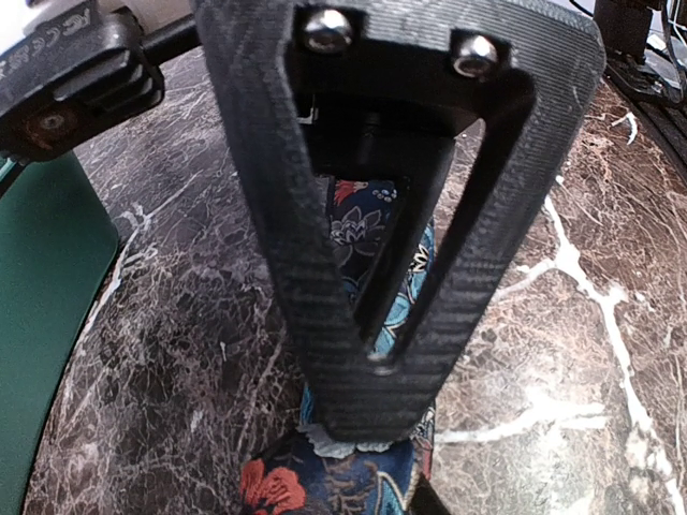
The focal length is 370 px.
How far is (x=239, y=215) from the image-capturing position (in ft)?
0.597

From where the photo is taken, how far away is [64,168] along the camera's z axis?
0.426 ft

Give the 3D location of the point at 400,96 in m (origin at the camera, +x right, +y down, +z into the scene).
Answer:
(0.011, -0.027, 0.056)

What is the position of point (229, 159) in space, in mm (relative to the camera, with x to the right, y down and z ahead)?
(-65, -62, 217)

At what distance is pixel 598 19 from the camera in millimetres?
241

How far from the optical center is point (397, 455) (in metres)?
0.065

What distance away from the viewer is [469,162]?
185mm

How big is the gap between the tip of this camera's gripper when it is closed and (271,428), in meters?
0.033

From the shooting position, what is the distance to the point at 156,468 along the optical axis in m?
0.107

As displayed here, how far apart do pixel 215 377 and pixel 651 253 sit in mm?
203

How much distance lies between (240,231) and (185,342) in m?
0.061

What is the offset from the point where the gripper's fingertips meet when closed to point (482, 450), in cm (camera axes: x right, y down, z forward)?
(4.5, 0.7, 0.8)

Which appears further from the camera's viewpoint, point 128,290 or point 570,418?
point 128,290

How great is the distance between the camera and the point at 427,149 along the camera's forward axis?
110 millimetres

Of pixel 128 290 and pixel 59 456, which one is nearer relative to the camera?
pixel 59 456

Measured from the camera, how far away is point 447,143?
0.367 feet

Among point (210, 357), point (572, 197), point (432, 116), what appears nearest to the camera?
point (432, 116)

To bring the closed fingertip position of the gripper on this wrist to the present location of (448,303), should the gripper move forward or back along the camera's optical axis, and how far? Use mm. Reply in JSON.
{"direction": "back", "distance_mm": 37}

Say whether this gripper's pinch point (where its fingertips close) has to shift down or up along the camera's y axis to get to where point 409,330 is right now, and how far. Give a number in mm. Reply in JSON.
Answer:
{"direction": "up", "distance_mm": 42}

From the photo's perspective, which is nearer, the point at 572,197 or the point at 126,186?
the point at 572,197

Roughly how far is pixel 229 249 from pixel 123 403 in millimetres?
85

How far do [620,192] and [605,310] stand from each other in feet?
0.273

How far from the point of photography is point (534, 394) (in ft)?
0.354

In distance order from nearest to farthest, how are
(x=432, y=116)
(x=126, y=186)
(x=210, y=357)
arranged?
(x=432, y=116), (x=210, y=357), (x=126, y=186)

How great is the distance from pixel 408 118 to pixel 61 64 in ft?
0.307

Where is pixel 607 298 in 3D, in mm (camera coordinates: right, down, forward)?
(113, 16, 123)

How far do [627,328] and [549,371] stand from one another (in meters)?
0.043
